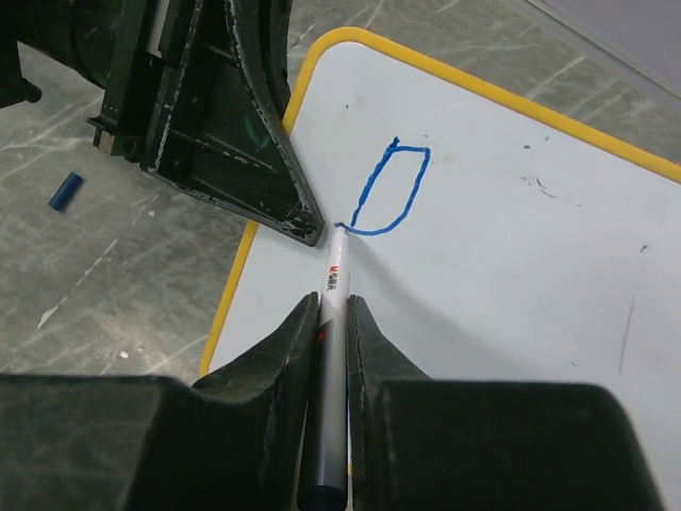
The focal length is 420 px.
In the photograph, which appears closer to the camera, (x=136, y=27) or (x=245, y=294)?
(x=136, y=27)

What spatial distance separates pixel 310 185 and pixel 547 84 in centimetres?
41.3

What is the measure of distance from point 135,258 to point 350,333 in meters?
0.38

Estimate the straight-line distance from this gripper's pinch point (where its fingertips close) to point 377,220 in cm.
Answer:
5.3

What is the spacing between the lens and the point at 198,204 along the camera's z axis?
435 millimetres

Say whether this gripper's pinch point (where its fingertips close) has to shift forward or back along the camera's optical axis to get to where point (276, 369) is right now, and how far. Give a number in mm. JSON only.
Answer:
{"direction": "back", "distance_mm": 65}

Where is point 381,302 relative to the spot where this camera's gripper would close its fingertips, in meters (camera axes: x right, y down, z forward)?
(0.020, 0.004, 0.044)

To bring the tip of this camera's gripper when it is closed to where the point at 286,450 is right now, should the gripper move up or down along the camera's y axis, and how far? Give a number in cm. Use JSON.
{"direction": "down", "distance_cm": 1.9}

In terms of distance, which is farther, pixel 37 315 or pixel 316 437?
pixel 37 315

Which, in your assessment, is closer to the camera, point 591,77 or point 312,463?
point 312,463

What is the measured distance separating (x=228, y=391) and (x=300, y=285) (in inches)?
5.23

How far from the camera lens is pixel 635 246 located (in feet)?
0.53

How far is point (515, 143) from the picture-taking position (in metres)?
0.17

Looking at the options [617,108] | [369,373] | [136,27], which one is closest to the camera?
[369,373]

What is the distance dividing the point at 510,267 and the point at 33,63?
55.5 cm

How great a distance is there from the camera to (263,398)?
0.06 metres

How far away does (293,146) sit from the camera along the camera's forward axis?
0.19 metres

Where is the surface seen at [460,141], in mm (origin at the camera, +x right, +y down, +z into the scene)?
(46, -46, 171)

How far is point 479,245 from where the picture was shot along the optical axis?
17.8cm

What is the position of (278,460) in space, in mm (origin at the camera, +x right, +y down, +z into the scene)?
(-12, 36, 72)

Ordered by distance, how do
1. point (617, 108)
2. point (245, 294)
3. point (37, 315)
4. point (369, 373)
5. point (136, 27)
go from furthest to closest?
point (617, 108) > point (37, 315) > point (245, 294) > point (136, 27) > point (369, 373)

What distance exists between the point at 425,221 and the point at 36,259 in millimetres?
422

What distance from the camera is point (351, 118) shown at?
0.589ft

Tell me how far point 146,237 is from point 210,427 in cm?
42.7

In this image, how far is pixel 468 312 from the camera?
0.18 m

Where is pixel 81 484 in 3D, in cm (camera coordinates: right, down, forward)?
(-1.9, 1.6, 2.9)

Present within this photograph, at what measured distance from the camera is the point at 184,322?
1.344ft
